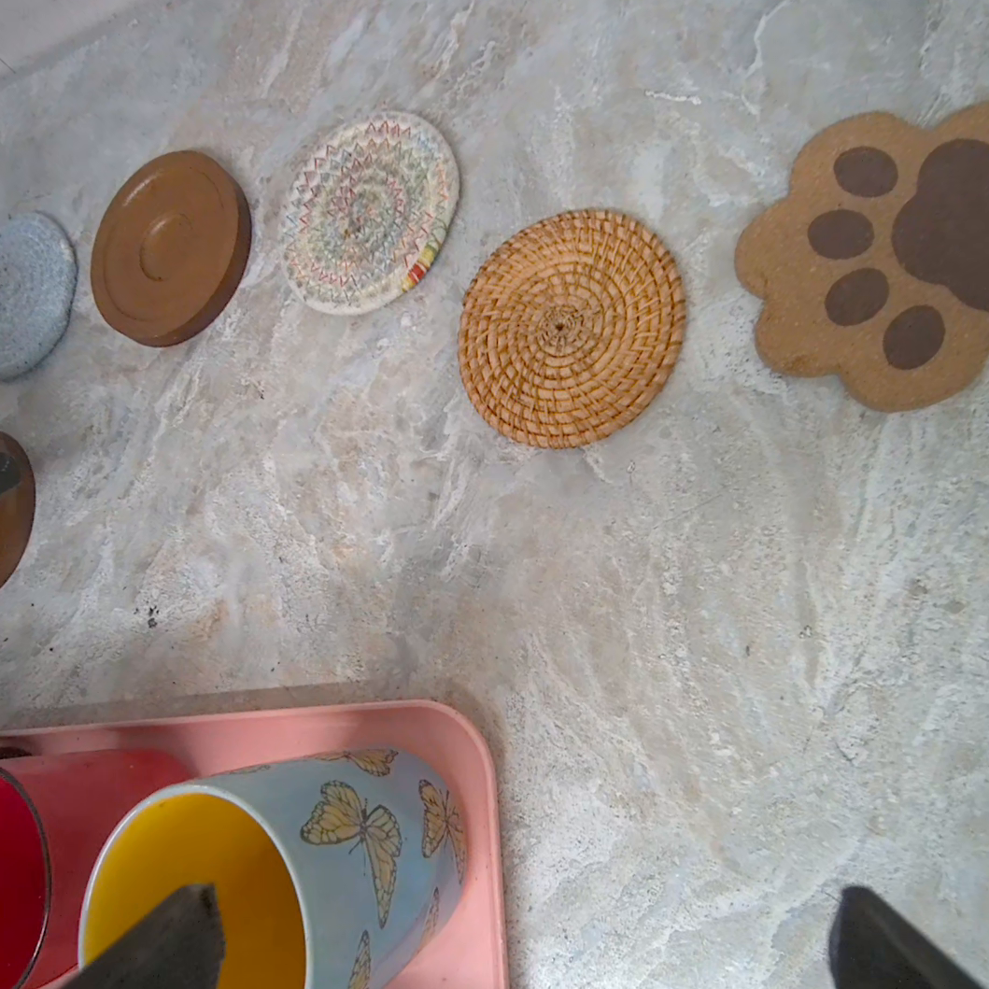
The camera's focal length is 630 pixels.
From where this photo was taken, how far away is the paw-shaped coaster at 930,247? Tell me briefly.
Answer:
It's 245 mm away.
How wide should I open the fingers to get around the brown grooved disc at 575,298? Tell me briefly.
Answer:
About 106 mm across.
What depth would a depth sensor at the camera report for the brown grooved disc at 575,298? Tell me briefly.
Answer:
The depth is 292 mm.
Measure how far the brown grooved disc at 575,298 and the paw-shaped coaster at 930,247 are from each other. Tell me briefly.
Answer:
~142 mm
